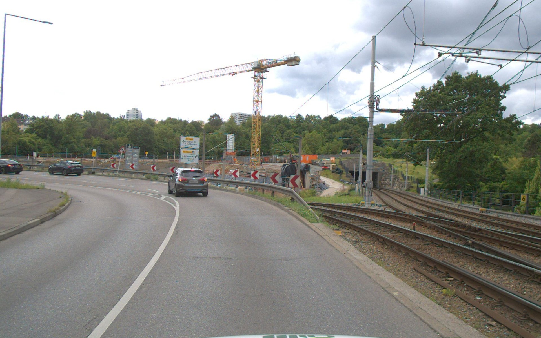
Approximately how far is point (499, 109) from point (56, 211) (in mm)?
74358

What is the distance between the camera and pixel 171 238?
11008 millimetres

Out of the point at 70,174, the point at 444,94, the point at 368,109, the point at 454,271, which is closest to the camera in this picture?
the point at 454,271

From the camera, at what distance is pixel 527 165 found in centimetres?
7231

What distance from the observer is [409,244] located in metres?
12.1

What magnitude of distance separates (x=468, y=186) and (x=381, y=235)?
68.4 meters

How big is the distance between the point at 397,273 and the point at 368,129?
26.1 meters

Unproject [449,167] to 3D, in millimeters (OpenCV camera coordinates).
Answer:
(28221, 146, 73751)

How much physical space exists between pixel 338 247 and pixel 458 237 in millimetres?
5726

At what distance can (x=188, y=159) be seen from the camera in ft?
132

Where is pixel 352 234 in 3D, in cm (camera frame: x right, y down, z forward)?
(236, 198, 1386)

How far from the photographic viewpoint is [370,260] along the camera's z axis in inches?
340

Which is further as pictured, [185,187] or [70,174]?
[70,174]

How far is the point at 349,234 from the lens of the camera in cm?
1386

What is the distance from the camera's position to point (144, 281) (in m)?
6.60

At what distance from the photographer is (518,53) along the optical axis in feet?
38.5

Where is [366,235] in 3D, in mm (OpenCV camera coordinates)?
(2740, 1991, 13638)

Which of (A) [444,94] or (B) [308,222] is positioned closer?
(B) [308,222]

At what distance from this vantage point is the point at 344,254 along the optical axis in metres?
9.04

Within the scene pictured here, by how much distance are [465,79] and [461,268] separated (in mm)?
75941

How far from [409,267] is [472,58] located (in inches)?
253

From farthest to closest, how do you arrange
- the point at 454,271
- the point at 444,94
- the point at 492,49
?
the point at 444,94
the point at 492,49
the point at 454,271

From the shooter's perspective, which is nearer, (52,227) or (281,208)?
(52,227)
